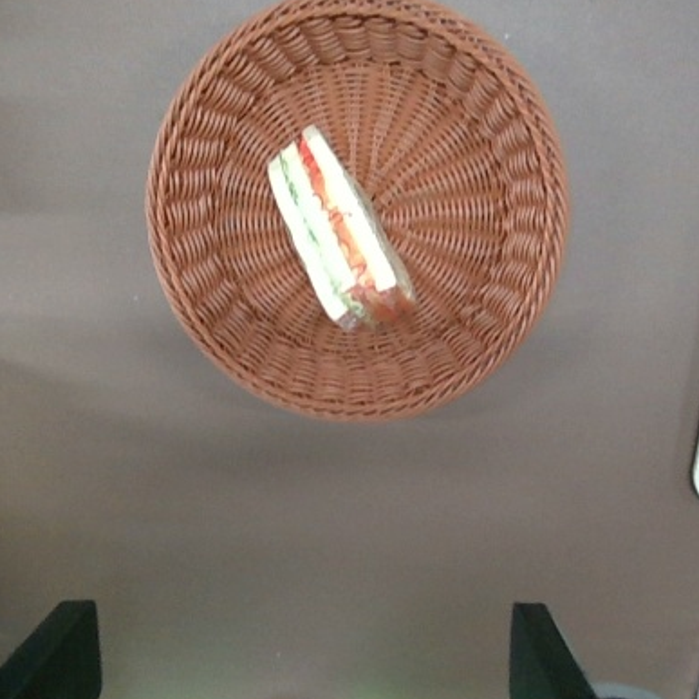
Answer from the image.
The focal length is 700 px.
From this vantage point, how far off is the sandwich at (354, 271)? -> 17.1 inches
How far up or down in the gripper frame must the TCP shift to be aligned with the sandwich at (354, 271)? -> up: 3.1 inches
To get my fingers lined up with the sandwich at (354, 271), which way and how far do I move sideways? -> right: 0.4 inches
